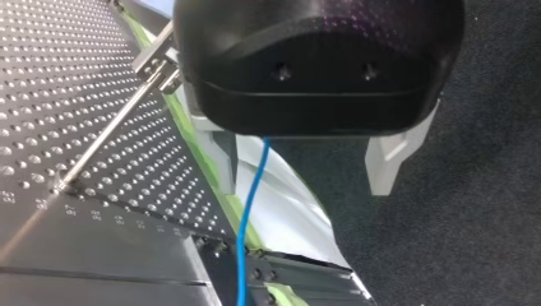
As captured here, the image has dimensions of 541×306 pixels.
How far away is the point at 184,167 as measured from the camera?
462 millimetres

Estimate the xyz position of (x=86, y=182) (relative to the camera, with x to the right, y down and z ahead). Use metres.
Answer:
(-0.148, 0.014, 0.305)

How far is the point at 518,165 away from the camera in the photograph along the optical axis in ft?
1.992

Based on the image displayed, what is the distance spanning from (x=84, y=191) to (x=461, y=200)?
0.568 metres

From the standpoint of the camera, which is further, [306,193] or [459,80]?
[306,193]

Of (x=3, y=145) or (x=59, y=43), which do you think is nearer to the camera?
(x=3, y=145)

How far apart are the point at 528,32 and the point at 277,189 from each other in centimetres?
50.2

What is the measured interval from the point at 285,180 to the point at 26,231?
0.586 metres

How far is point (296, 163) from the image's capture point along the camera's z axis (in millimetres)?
948

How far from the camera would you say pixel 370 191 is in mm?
774

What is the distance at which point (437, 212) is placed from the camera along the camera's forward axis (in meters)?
0.656

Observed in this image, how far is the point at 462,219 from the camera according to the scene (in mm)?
631

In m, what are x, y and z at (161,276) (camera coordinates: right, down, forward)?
(-0.085, 0.083, 0.291)

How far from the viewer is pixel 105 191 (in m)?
0.316

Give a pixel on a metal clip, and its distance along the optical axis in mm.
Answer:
[153, 63], 249 mm

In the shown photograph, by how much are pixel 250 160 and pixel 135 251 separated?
0.419m

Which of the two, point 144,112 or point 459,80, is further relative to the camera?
point 459,80

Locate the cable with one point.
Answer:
(245,216)

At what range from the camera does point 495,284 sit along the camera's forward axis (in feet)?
1.916
